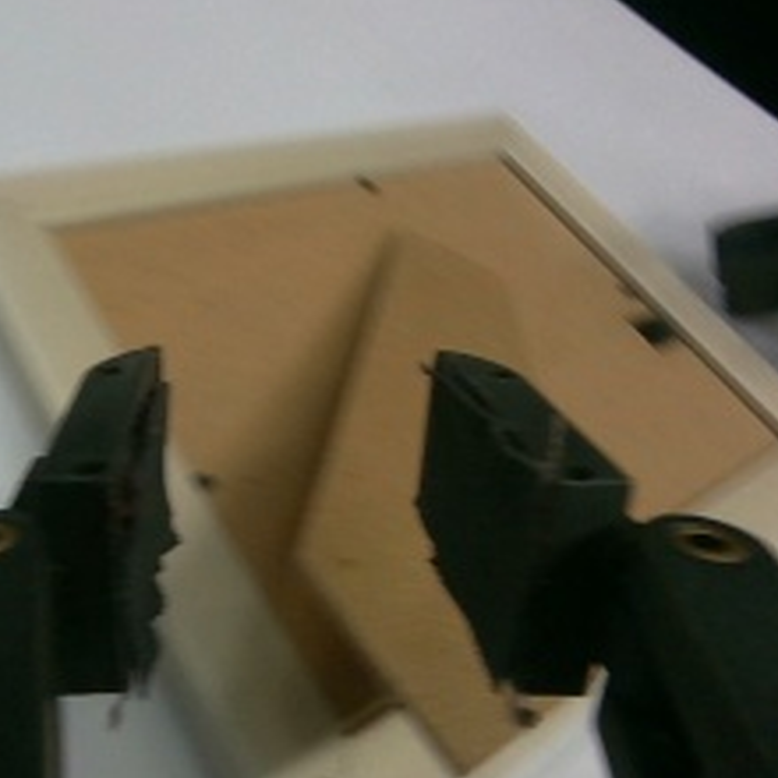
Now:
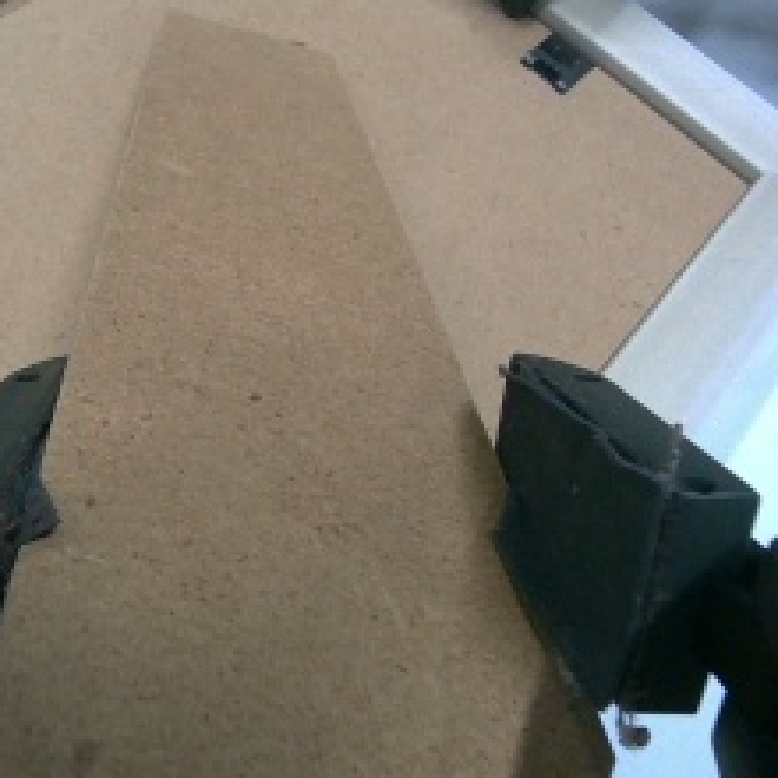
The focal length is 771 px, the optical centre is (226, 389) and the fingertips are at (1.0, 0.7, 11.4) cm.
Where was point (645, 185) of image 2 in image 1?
[706, 420]
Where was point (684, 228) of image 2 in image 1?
[731, 452]
